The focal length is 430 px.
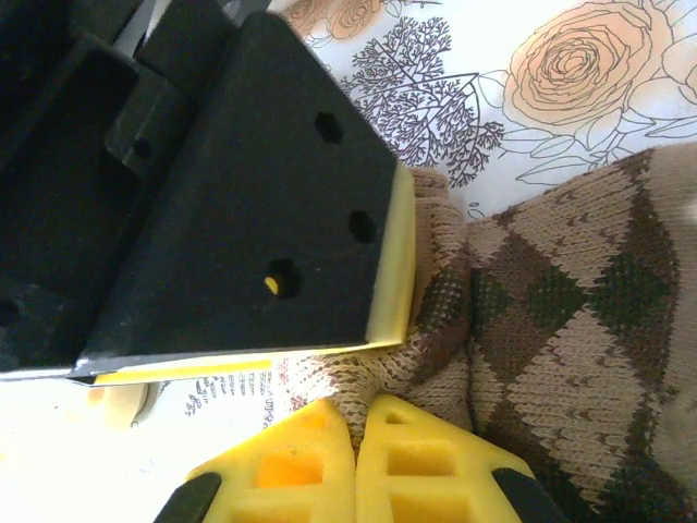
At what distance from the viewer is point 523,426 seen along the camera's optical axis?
8.7 centimetres

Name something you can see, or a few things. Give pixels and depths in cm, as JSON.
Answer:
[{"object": "argyle sock", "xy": [545, 317], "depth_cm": 9.0}]

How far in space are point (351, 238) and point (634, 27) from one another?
10.4cm

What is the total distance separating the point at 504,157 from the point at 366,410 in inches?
3.19

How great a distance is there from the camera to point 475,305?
3.94 inches

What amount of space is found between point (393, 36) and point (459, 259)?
11.0 cm

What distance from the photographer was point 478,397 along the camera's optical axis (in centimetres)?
9.5

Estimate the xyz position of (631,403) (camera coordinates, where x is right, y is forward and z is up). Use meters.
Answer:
(0.051, 0.077, -0.026)

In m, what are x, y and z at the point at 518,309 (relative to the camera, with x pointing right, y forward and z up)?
(0.037, 0.094, -0.011)

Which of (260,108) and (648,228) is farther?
(648,228)

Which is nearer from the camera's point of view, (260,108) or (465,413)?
(260,108)

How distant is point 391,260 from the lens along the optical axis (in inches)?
2.87

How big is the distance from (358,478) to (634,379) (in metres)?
0.06

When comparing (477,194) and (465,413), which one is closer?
(465,413)

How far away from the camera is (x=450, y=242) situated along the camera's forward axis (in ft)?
0.33

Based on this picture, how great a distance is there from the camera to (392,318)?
0.07 meters

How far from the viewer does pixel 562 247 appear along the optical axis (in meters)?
0.09

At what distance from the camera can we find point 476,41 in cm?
14.1
